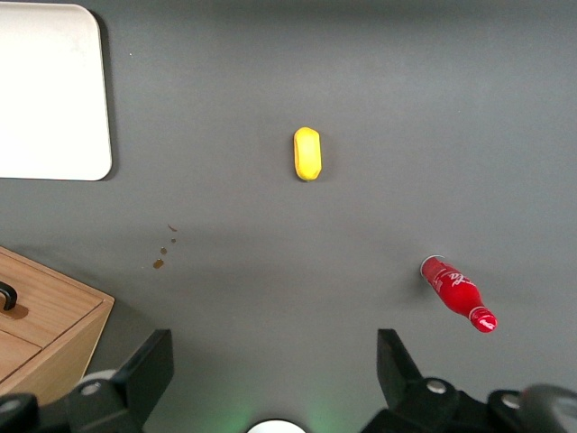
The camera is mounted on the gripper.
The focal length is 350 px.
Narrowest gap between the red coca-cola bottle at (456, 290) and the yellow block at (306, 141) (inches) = 9.5 inches
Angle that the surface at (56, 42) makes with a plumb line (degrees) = 89 degrees
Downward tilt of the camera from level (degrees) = 77 degrees
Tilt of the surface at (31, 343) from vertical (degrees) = 0 degrees
